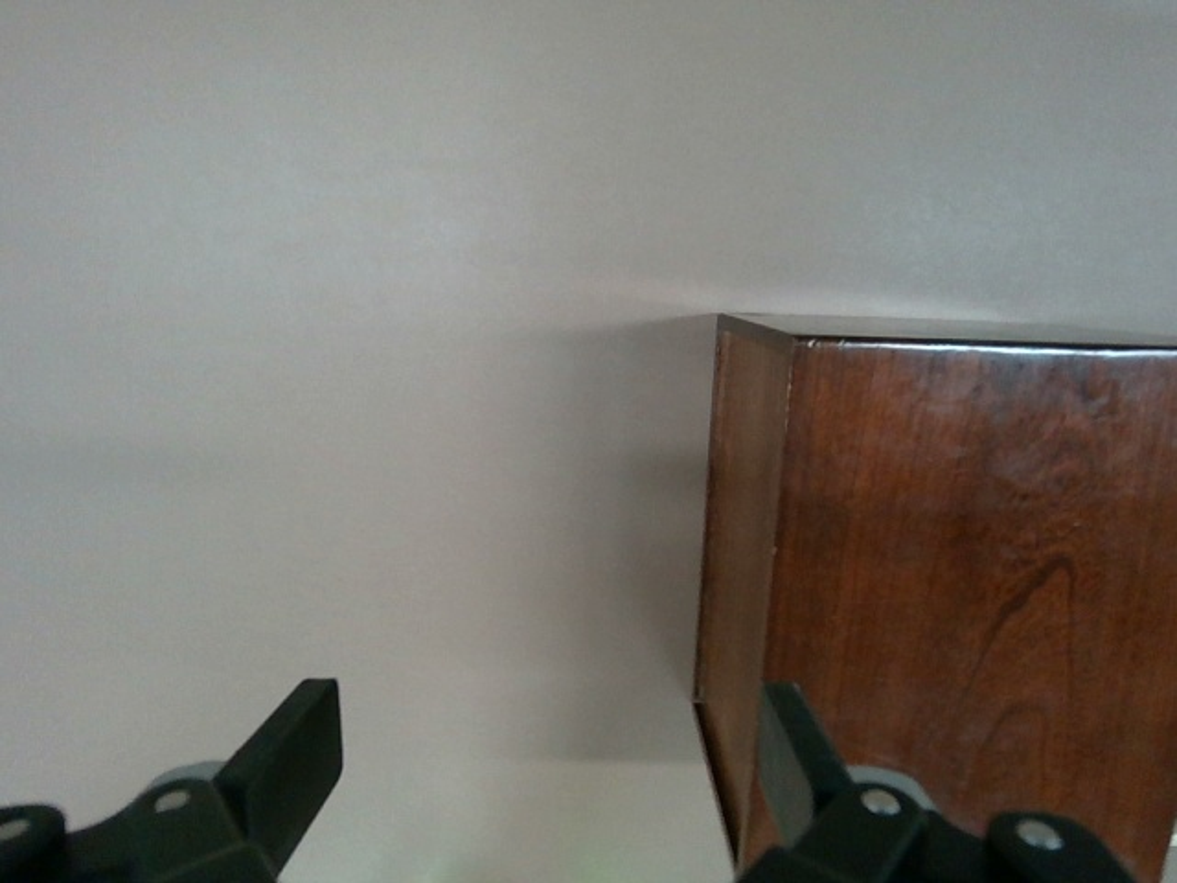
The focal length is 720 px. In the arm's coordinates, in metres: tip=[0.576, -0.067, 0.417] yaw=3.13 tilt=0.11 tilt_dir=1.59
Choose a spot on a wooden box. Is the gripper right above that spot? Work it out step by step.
Wooden box: pixel (942, 550)
Spot straight below the gripper: (579, 422)
Offset right in the picture: about 0.197 m
Offset up in the picture: about -0.039 m
Picture right, in the arm's axes = (cos(yaw), sin(yaw)) = (cos(3.13), sin(3.13)) = (-1.000, 0.012)
Picture up, in the arm's axes = (-sin(yaw), cos(yaw)) = (-0.012, -1.000)
Move = offset right * picture right + offset up * picture up = 0.197 * (-1.000, 0.012) + (-0.039) * (-0.012, -1.000) = (-0.197, 0.041) m
New position = tip + move = (0.576, -0.067) + (-0.197, 0.041) = (0.379, -0.026) m
Length of the move = sqrt((-0.197)^2 + 0.041^2) = 0.201 m
Lined up (within 0.02 m)? 0.201 >= 0.02, so no
